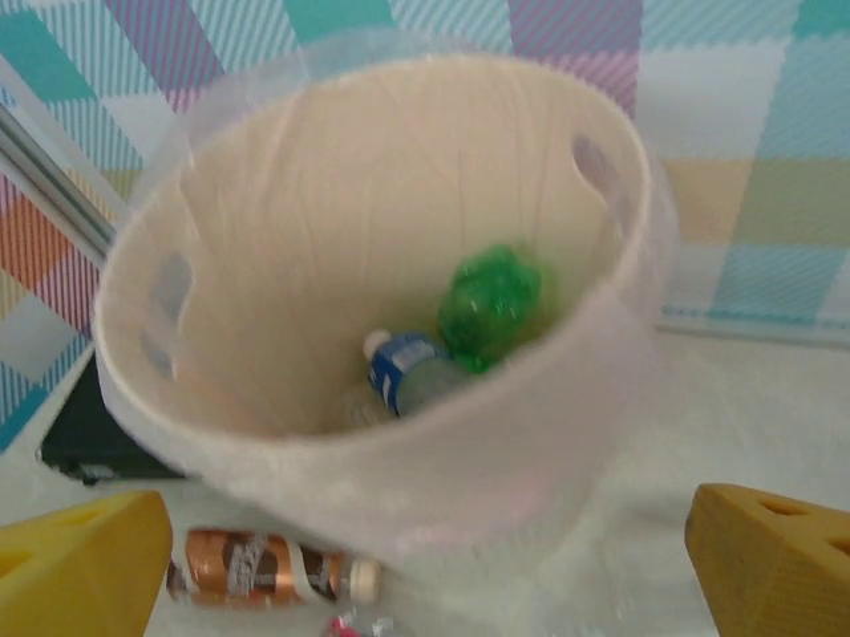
(1) Is the gripper going to be short of the bin at (x=399, y=490) even after moving 2.8 inches in the direction it points? (yes/no)
Solution: No
